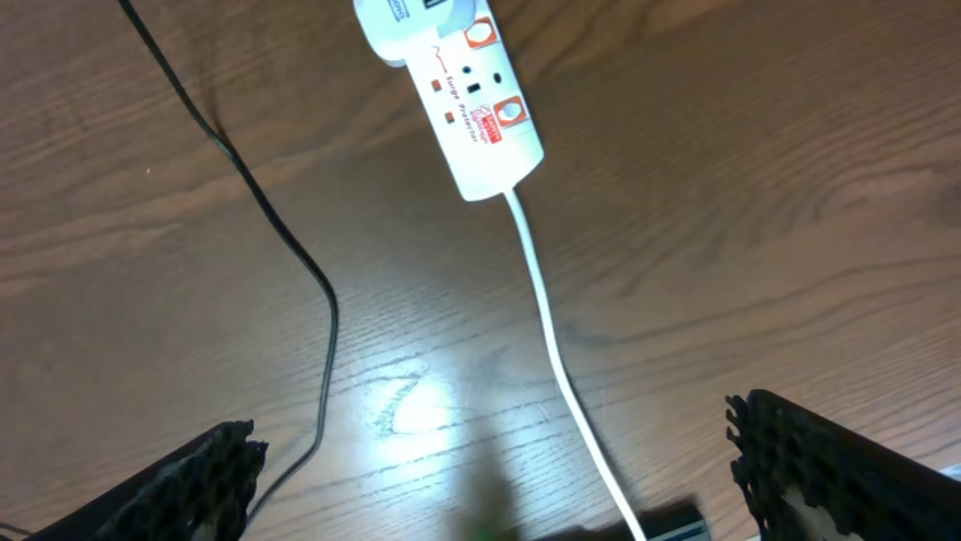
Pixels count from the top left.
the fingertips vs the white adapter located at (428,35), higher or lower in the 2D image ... lower
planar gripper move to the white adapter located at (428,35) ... 3.0 cm to the left / 7.8 cm up
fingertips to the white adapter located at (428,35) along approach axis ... 24.9 cm
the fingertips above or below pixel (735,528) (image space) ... above
